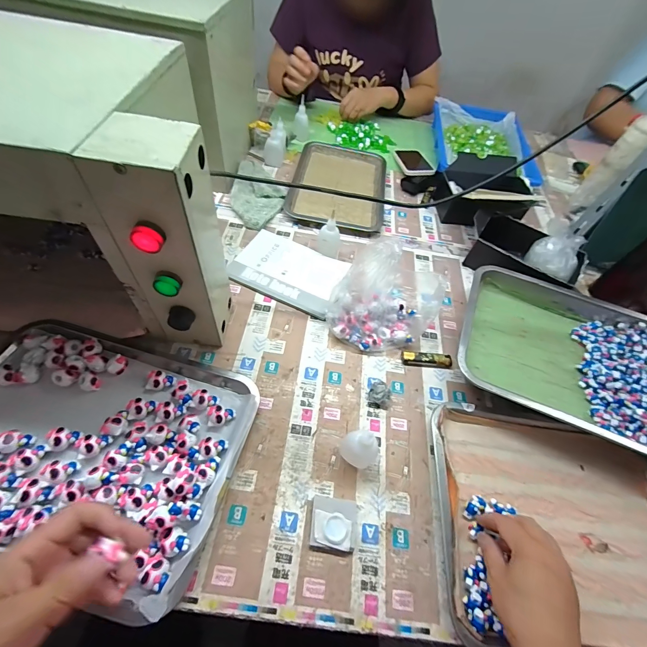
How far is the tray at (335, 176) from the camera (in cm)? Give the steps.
Edges: (287, 193), (384, 214)
Physical size ≈ 23.3 cm
Size in pixels = √((384 − 287)² + (214 − 193)²) = 99 px
Focal length ≈ 320 px
Depth = focal length × physical size ÷ size in pixels = 320 × 23.3 ÷ 99 = 75.3 cm
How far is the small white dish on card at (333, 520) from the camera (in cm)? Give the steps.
Edges: (332, 497), (332, 552)
Physical size ≈ 6.2 cm
Size in pixels = 552 − 497 = 55 px
Depth = focal length × physical size ÷ size in pixels = 320 × 6.2 ÷ 55 = 36.1 cm
